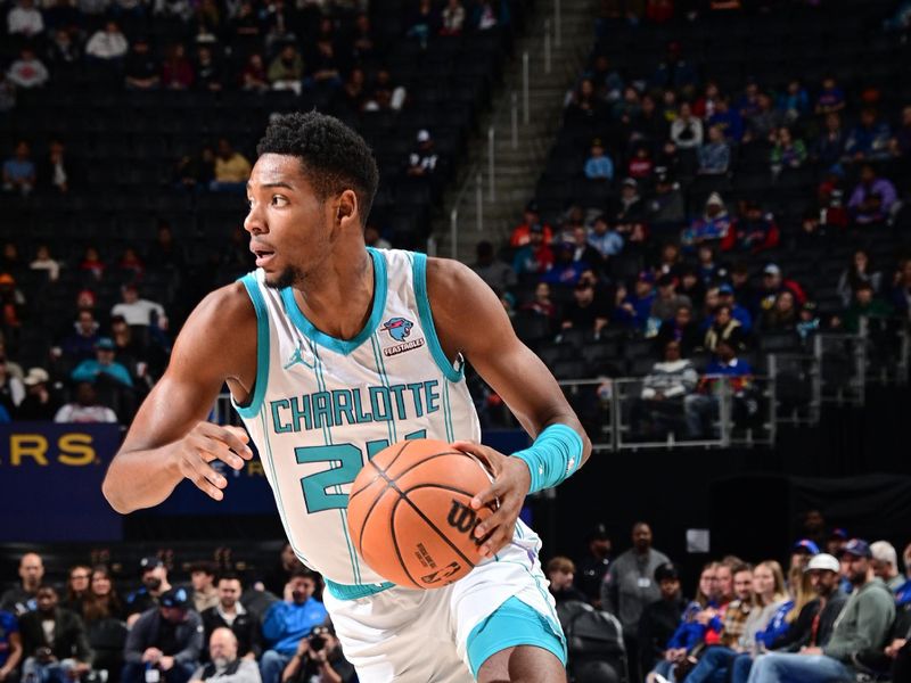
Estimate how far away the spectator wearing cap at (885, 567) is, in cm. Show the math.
Endpoints: (878, 540), (895, 595)
Real size ≈ 42.2 cm
Size in pixels = √((895 - 878)² + (595 - 540)²) = 58 px
Focal length ≈ 1610 px
Distance from the camera = focal length · real size / size in pixels = 1610 · 42.2 / 58 = 1171.4 cm
